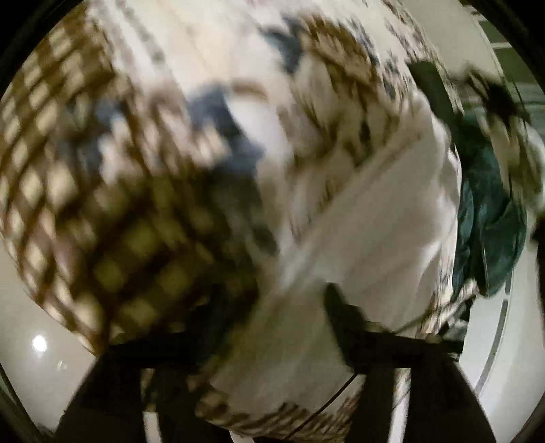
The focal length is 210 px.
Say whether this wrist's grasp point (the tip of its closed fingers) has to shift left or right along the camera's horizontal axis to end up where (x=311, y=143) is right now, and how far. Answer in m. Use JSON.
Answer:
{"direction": "right", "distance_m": 0.030}

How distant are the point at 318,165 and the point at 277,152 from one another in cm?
3.9

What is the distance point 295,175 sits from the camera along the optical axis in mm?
147

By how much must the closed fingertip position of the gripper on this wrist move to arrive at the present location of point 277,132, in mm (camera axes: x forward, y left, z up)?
(5, -3, 104)

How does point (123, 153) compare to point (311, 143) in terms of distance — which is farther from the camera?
point (311, 143)

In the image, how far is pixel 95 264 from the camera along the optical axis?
0.082 m

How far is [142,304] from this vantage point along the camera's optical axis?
98 millimetres

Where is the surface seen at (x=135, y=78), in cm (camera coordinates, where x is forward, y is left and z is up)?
(7.6, 7.9, 8.7)

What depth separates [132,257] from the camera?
9.5 cm

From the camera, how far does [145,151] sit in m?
0.092

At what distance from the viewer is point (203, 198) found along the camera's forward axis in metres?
0.115

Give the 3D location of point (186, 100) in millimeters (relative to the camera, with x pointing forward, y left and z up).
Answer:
(99, 52, 78)

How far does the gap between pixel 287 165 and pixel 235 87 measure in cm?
6.7

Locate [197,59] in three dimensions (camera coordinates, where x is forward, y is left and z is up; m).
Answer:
(0.095, 0.049, 0.112)

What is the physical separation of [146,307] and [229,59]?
0.170m

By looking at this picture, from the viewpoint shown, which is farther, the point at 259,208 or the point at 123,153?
the point at 259,208

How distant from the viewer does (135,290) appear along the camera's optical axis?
0.096 metres

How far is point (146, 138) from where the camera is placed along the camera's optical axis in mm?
91

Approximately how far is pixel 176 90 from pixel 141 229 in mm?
84

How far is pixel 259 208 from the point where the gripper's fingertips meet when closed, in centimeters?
5.0

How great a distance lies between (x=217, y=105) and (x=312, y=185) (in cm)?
9.1

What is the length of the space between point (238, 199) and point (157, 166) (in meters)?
0.053

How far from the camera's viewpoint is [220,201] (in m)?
0.120
